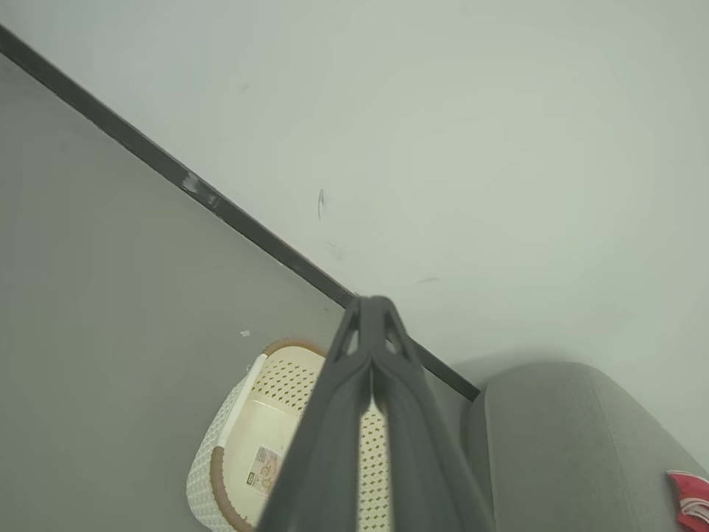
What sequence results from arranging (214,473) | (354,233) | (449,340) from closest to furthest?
1. (214,473)
2. (354,233)
3. (449,340)

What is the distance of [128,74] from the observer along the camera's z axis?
1.813ft

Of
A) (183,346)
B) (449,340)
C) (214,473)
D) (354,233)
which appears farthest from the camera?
(449,340)

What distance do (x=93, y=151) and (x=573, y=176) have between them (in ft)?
2.451

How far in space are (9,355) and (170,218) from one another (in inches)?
11.44

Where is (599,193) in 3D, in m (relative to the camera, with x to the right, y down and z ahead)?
(0.368, -0.109, 0.514)

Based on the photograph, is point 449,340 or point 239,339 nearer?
point 239,339

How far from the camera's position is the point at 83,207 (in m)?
0.529

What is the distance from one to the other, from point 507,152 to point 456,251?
0.195 meters

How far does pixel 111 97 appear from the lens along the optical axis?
583 mm

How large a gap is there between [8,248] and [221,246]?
0.929 feet

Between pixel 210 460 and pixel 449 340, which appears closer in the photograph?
pixel 210 460

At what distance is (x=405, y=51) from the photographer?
0.456 m

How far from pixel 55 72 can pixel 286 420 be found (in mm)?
660

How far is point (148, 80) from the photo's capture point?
0.553 m

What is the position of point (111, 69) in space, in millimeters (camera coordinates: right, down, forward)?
(-375, -303, 553)

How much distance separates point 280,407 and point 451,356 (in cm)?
42.9

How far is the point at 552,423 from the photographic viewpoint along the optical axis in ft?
1.984

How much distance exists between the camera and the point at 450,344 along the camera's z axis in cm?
79.6

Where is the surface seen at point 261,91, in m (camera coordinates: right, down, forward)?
(-0.136, -0.258, 0.531)

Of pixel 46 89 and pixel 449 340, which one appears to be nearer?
pixel 46 89

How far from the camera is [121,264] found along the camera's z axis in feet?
1.714

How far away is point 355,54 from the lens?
1.548 ft
